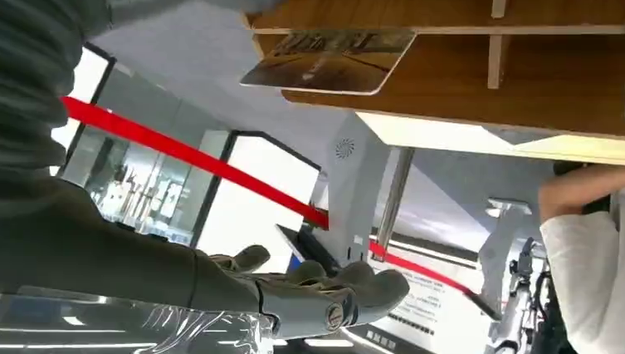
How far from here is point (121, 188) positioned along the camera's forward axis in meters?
3.299

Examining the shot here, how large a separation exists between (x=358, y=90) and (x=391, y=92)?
4.4 centimetres

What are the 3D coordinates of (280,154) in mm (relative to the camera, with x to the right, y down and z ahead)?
(-338, -238, 3749)

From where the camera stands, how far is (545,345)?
5.337 ft

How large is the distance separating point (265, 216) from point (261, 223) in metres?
0.084

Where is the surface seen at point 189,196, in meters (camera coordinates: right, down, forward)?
(-1.292, 0.205, 3.761)

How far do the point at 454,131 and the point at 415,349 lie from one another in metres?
6.966

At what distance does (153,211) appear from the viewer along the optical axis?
3520 millimetres

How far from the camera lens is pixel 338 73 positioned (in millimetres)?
125

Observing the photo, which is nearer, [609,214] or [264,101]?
[609,214]

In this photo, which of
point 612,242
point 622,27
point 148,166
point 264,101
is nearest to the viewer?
point 622,27

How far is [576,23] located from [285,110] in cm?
270.3

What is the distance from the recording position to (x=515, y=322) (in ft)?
5.399

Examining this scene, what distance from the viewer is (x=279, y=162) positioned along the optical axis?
147.67 inches

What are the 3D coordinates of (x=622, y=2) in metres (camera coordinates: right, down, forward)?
(0.089, -0.050, 0.103)

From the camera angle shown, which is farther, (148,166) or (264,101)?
(148,166)

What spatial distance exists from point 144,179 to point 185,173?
43.3 centimetres

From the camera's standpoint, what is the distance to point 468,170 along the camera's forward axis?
284.0 centimetres

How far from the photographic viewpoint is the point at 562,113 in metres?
0.127

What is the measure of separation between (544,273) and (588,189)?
1.297 meters

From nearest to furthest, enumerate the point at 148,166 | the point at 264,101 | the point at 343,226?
the point at 343,226
the point at 264,101
the point at 148,166

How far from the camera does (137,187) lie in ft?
11.184
